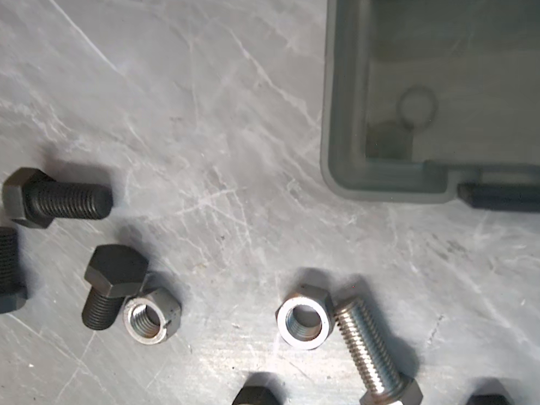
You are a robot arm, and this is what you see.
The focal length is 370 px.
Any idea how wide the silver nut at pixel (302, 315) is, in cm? The breadth of the silver nut at pixel (302, 315) is about 2.6 centimeters.
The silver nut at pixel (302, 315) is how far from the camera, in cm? Along the camera's viewing axis, the silver nut at pixel (302, 315) is 17.3 centimeters out.
